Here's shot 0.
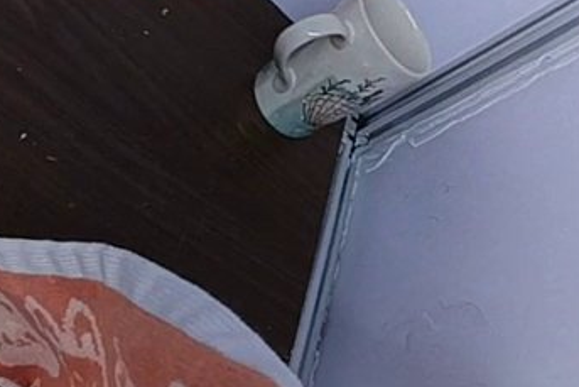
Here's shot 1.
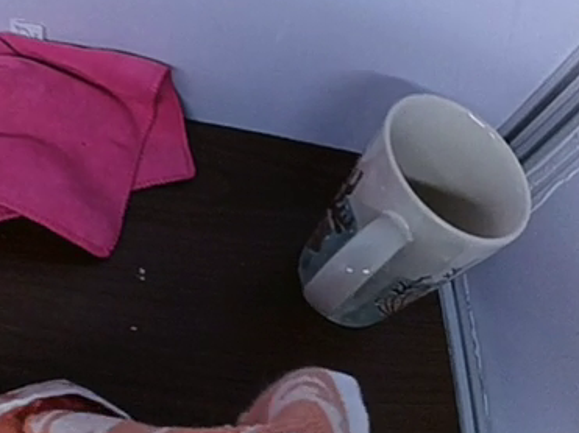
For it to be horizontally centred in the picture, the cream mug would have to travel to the left.
